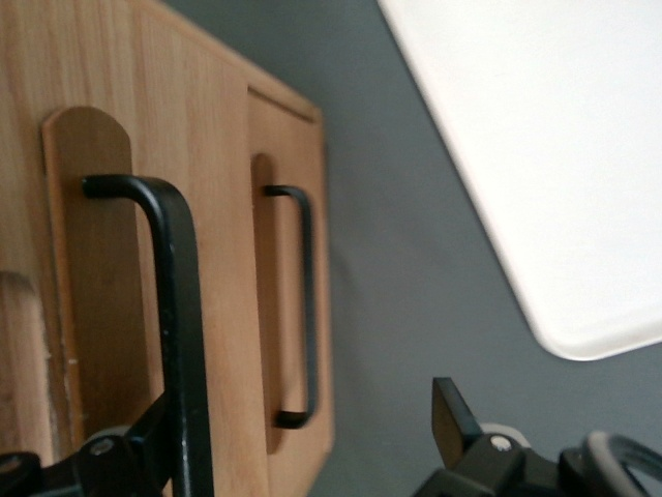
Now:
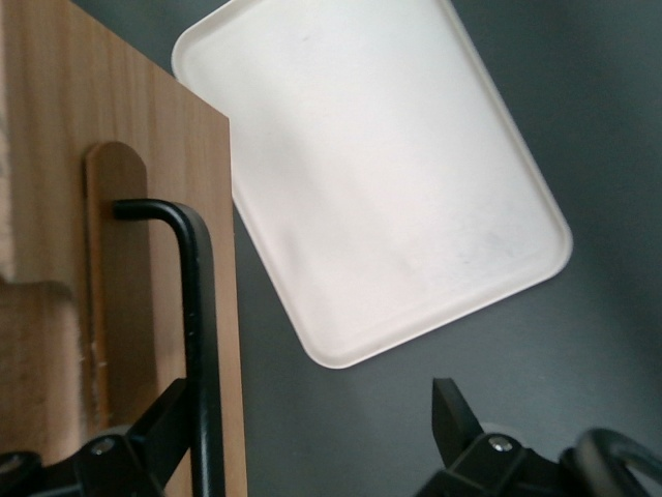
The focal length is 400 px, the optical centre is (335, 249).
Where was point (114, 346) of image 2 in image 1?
moved
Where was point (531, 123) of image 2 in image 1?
out of view
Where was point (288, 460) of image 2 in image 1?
hidden
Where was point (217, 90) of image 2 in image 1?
[426, 20]
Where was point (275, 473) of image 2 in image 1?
hidden
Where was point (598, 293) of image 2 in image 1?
out of view
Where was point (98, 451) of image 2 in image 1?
on the gripper
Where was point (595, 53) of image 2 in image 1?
out of view
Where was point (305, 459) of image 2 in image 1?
hidden
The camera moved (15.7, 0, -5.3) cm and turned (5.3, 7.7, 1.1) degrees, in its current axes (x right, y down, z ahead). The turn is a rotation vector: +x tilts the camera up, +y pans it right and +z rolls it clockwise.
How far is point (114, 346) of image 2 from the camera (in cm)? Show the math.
Same point in image 1: it moved, so can't triangulate
Depth ≈ 14.0 cm
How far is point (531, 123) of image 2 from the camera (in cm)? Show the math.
Same point in image 1: out of view, so can't triangulate
Depth ≈ 37.8 cm
